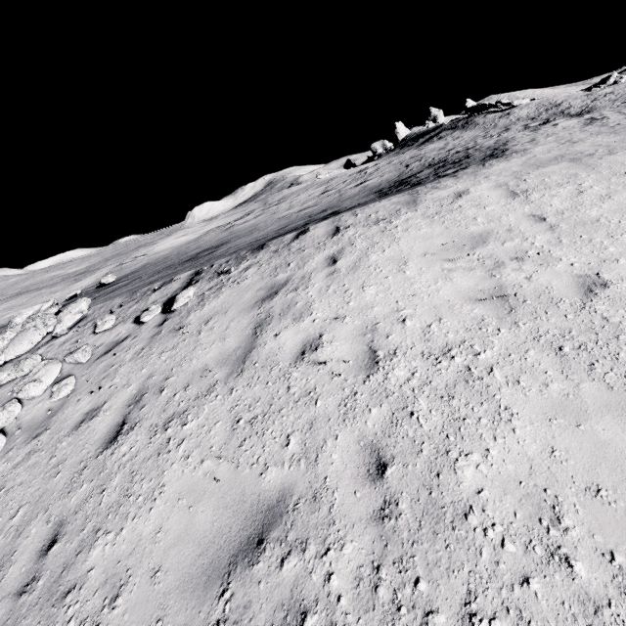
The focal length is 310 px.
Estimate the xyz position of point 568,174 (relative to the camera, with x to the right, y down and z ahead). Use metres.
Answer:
(6.06, -3.28, 7.41)

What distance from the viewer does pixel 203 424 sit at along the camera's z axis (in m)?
4.42

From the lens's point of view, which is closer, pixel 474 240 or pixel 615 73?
pixel 474 240

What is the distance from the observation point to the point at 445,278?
17.4ft

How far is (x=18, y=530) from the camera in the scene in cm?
417

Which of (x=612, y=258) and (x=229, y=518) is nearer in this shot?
(x=229, y=518)

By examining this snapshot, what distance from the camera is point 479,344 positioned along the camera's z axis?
4.08m

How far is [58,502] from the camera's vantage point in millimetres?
4285

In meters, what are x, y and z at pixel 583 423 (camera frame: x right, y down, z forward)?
(2.58, 1.05, 2.99)

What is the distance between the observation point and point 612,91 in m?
21.5

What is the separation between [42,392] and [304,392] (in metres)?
5.99

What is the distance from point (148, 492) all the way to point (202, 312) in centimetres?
374

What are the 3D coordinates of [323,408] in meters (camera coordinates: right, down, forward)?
(0.13, 1.21, 3.96)

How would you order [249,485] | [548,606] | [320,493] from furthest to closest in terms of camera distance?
[249,485]
[320,493]
[548,606]

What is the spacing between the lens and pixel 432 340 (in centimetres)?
429

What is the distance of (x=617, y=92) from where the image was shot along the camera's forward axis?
2081cm

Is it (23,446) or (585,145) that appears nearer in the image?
(23,446)

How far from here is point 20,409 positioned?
642 cm

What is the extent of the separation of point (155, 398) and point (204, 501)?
2.28 metres

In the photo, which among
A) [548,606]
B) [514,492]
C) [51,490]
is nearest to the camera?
[548,606]

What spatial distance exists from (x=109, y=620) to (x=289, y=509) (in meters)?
1.94

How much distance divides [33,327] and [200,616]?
9.32 meters

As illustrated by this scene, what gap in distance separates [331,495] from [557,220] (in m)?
6.42
